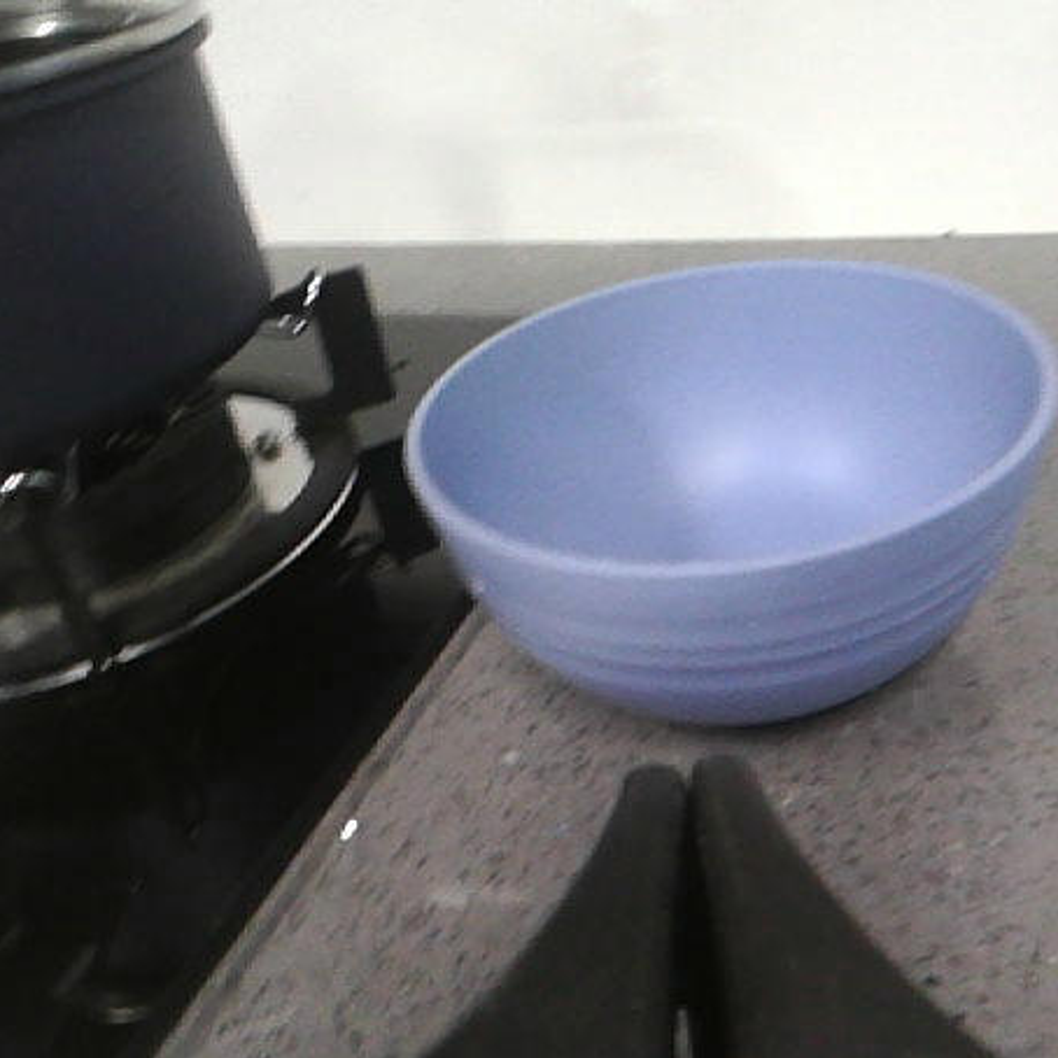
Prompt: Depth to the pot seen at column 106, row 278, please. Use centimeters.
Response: Estimated at 28.6cm.

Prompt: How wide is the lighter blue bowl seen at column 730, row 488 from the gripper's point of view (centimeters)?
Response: Best guess: 11.7cm.

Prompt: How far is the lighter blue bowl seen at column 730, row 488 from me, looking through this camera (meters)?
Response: Looks like 0.333m.

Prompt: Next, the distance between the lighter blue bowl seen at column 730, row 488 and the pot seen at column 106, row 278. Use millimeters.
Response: ~171mm

